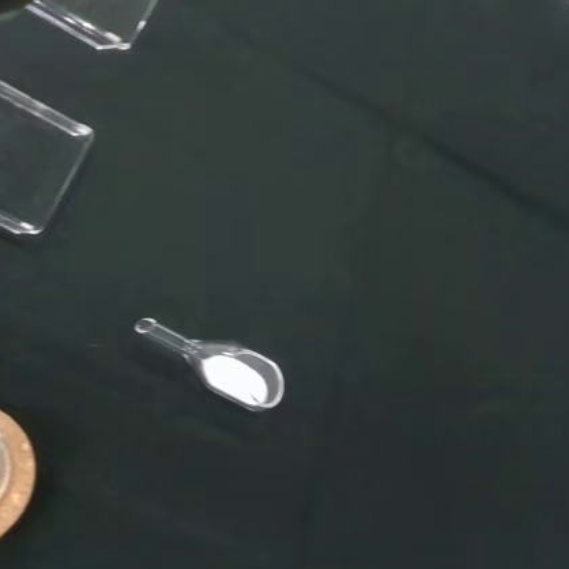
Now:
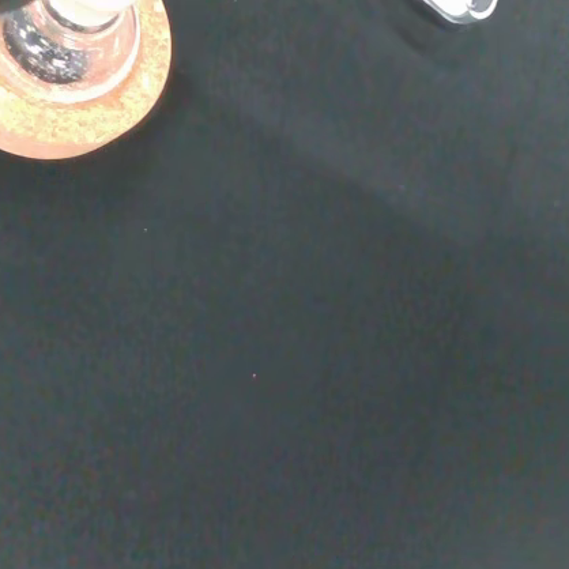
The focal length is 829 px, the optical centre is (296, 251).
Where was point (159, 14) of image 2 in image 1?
[25, 451]
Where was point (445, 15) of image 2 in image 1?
[247, 407]
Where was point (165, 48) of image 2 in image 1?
[29, 473]
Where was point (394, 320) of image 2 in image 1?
out of view
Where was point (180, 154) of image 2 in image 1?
[49, 540]
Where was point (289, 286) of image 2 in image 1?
out of view
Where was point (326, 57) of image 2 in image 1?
[158, 451]
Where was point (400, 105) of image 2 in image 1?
[219, 475]
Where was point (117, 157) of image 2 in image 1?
[2, 550]
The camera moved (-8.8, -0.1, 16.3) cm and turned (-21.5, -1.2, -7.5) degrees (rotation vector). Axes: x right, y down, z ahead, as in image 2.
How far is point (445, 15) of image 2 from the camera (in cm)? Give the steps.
Match in image 1: (247, 407)
Lens distortion: small
Without the rotation = (247, 407) rotated by (21.5, 1.2, 7.5) degrees = (265, 86)
Shift in x = 265 − 445 = -180 px
Pixels from centre = 265 − 296 = -31 px
Depth = (focal length × move right − pixels from centre × move ahead) / shift = (829 × (-8.8) − (-31) × 16.3) / (-180) = (-7295.2 − (-505.3)) / (-180) = -6789.9 / (-180) = 37.7 cm
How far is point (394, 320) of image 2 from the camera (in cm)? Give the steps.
Match in image 1: out of view, so can't triangulate
Depth by eye ≈ 36.2 cm
